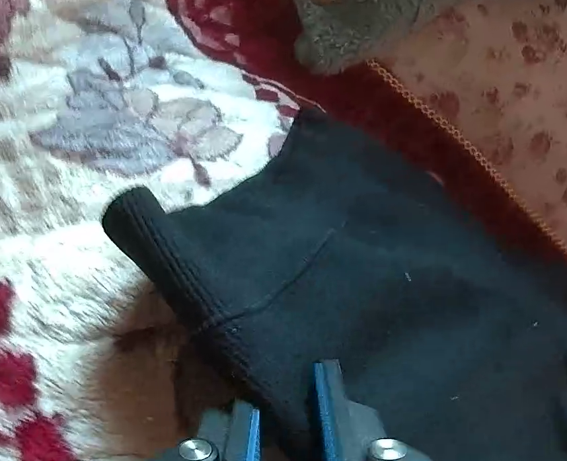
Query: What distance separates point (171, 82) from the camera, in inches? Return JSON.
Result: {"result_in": 11.7}
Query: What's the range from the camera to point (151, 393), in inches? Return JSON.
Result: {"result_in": 5.5}
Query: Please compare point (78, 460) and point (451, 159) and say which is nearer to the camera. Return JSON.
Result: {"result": "point (78, 460)"}
